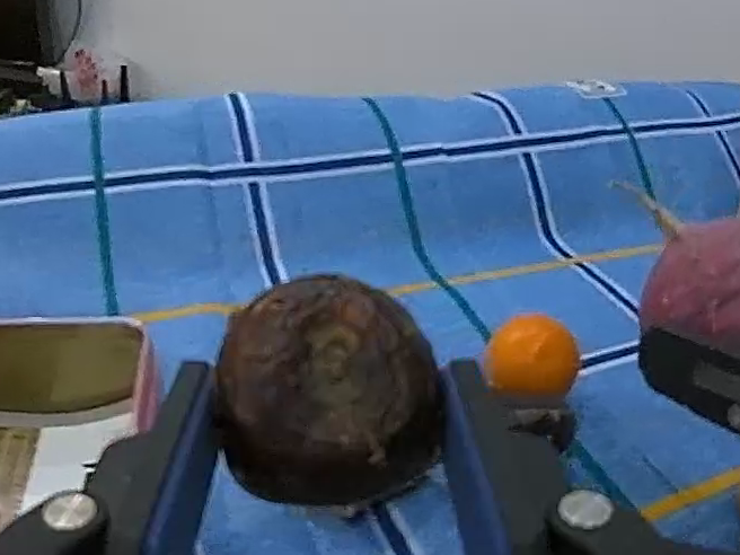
(1) Would choosing the dark brown ball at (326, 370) be an error if the request was for whichever of the dark brown ball and the small orange at (533, 354) is further left in the image?
Options: yes | no
Solution: no
(2) To approach the small orange at (533, 354) from the side facing the dark brown ball, do I come in from the right or left, in the camera view?
Options: left | right
Solution: left
(3) Adding atmospheric haze in post, where far objects fade toward gray, which of the small orange at (533, 354) or the dark brown ball would keep more of its original color?
Options: the small orange | the dark brown ball
Solution: the dark brown ball
